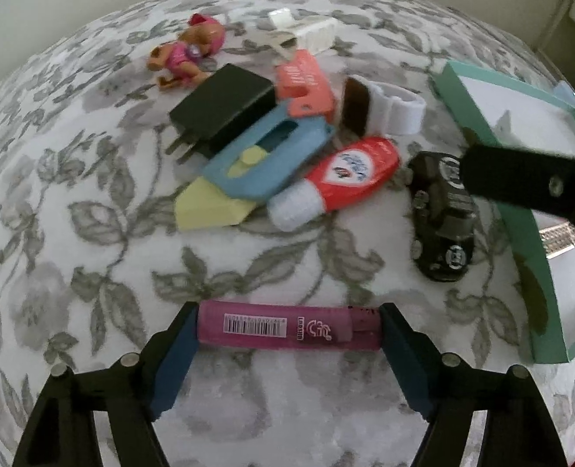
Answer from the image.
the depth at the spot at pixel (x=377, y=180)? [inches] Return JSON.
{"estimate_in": 4.9}
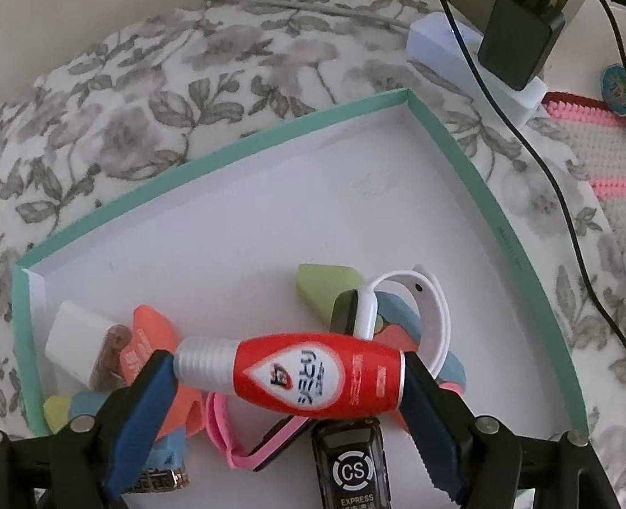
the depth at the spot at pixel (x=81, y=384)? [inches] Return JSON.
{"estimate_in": 6.7}
